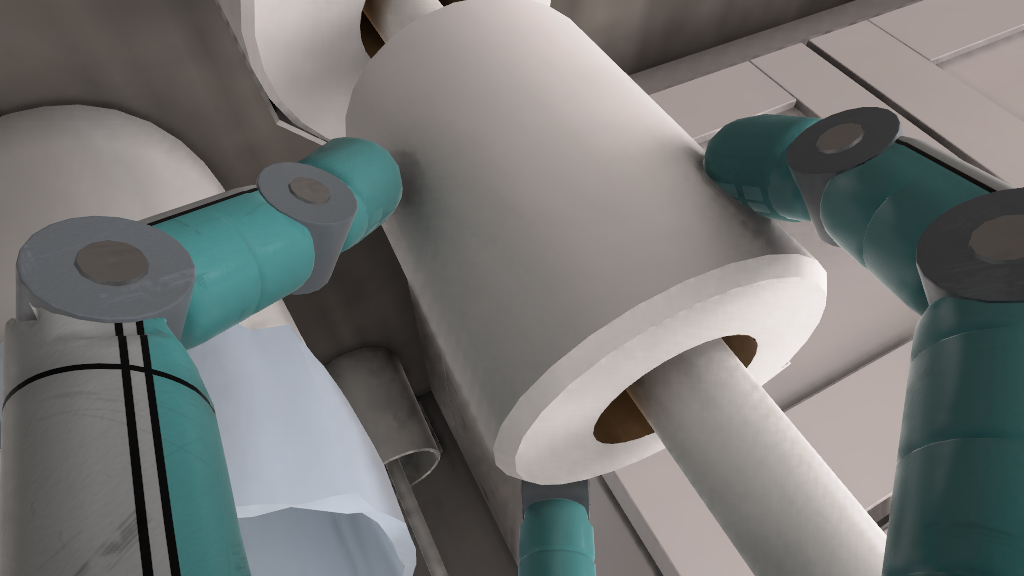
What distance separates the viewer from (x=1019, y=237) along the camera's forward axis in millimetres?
65

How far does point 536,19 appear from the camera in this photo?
145 millimetres

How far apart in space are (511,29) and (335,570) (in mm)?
381

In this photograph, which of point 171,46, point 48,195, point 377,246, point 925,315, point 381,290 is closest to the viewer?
point 925,315

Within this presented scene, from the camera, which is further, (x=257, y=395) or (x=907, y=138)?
(x=257, y=395)

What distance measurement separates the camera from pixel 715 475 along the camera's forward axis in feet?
0.35

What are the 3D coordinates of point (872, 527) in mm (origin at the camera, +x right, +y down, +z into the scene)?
(59, 39, 99)

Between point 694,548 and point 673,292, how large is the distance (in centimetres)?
18.5

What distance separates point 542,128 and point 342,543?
369 millimetres

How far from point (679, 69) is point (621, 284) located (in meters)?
0.50

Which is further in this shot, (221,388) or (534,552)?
(221,388)

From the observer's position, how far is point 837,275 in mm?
328

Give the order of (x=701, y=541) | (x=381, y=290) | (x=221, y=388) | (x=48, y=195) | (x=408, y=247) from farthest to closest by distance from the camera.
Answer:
(x=381, y=290), (x=48, y=195), (x=701, y=541), (x=221, y=388), (x=408, y=247)

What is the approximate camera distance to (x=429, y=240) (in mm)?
122

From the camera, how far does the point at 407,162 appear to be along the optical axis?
130 mm

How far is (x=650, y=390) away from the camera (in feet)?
0.39

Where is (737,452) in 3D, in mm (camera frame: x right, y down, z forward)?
(39, 29, 106)

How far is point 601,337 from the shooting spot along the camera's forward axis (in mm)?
94

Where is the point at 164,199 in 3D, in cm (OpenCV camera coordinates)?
(-17.4, -4.4, 30.5)

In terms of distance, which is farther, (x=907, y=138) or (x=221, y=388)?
(x=221, y=388)

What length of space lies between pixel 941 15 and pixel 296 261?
0.56 metres

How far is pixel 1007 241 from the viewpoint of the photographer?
2.58 inches

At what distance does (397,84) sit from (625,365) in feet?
0.27
